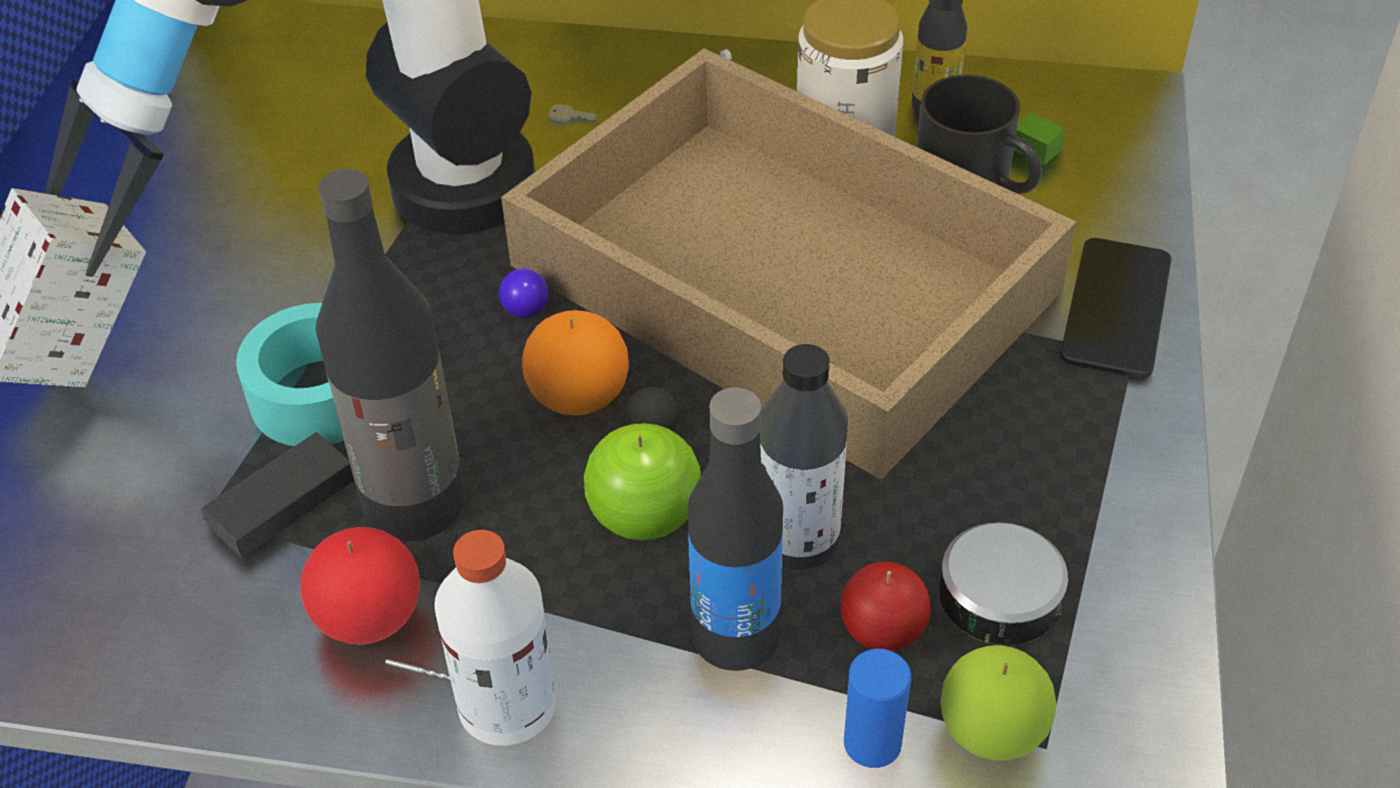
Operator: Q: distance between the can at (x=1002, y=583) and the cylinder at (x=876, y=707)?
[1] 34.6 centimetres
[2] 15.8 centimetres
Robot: [2] 15.8 centimetres
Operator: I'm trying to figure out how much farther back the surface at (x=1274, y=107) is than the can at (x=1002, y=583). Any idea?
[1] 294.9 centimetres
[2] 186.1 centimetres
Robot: [2] 186.1 centimetres
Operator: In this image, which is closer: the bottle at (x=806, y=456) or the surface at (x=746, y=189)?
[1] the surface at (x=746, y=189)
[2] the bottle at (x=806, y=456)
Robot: [2] the bottle at (x=806, y=456)
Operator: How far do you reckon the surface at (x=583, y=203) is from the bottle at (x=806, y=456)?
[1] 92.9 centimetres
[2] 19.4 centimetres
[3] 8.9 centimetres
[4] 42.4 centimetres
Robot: [4] 42.4 centimetres
